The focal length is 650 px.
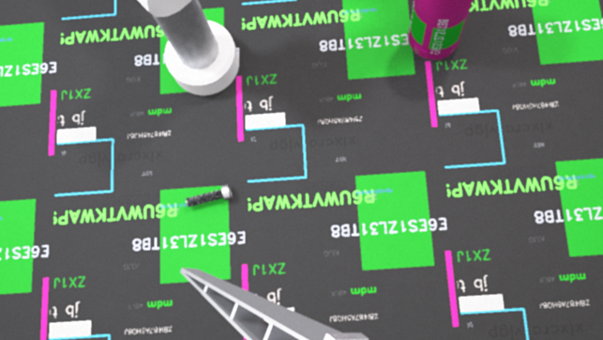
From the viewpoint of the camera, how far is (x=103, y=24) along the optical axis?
0.722m

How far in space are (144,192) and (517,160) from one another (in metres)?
0.375

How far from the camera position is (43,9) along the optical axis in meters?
0.733

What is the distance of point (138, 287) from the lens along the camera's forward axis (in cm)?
64.3

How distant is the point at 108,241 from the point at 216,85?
0.623ft

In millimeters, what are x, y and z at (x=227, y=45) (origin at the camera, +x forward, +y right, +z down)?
(664, -74, -125)

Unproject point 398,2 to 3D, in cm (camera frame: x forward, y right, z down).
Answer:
(69.9, 10.3, -17.9)

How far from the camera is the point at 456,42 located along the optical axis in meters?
0.653

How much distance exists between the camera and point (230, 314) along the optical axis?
1.028 feet

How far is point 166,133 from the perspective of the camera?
683 millimetres

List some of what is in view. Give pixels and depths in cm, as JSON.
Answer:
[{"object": "bolt", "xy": [210, 196], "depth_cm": 64.9}, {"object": "can", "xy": [443, 1], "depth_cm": 56.1}]

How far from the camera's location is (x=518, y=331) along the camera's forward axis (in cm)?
60.1

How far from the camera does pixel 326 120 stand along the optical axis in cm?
67.1

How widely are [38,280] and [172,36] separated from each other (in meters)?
0.277
